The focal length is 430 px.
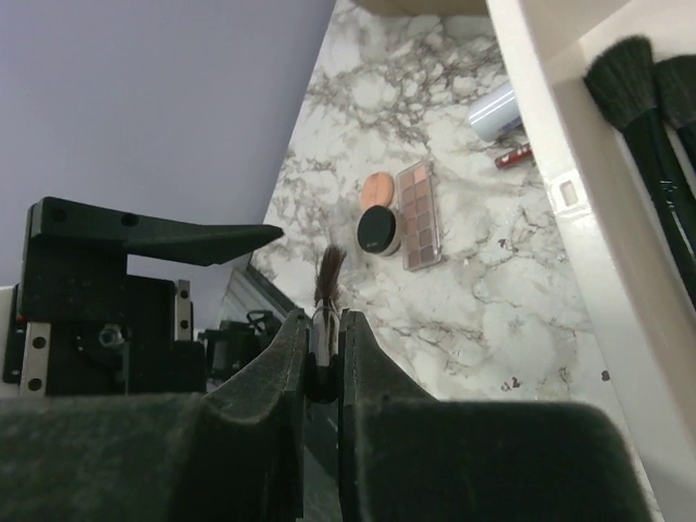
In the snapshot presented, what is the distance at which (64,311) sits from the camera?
0.709 feet

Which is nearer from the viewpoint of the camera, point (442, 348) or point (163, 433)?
point (163, 433)

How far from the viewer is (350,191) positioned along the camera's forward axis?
2.097 ft

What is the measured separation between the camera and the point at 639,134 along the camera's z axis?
18.8 centimetres

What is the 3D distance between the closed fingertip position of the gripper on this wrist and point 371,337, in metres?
0.037

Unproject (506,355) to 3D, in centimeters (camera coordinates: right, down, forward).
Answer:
(14.8, 8.7, 40.5)

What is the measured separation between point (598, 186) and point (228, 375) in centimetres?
52.5

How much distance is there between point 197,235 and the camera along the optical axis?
23.2cm

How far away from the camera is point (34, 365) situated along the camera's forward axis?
0.204 metres

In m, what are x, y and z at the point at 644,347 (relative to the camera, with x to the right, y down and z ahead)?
(0.090, 0.026, 0.129)

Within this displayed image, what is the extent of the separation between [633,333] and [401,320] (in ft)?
1.274

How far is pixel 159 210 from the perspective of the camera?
2.540 feet

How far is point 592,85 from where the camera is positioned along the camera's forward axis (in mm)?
205

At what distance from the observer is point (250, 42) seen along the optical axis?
0.766 m

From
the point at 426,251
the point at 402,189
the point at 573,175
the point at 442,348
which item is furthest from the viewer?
the point at 402,189

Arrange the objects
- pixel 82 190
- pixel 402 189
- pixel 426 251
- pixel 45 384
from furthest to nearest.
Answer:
pixel 82 190 > pixel 402 189 > pixel 426 251 > pixel 45 384

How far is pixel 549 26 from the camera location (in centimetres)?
21.0

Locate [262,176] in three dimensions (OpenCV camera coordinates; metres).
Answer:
(-0.180, -0.178, 0.866)

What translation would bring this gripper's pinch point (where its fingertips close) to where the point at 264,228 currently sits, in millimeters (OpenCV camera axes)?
(-43, -39, 89)

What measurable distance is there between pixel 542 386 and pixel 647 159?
247 mm

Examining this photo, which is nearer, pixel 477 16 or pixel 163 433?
pixel 163 433

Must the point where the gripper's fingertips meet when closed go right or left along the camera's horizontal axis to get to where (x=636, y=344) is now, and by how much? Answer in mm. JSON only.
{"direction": "right", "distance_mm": 94}

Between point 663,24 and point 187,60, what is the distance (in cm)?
71.2

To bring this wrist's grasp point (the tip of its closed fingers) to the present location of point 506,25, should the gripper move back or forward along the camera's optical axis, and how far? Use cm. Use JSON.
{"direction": "forward", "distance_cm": 4.0}

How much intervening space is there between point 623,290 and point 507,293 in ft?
0.944

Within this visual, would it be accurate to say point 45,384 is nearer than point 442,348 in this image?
Yes

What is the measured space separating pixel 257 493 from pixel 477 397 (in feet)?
1.313
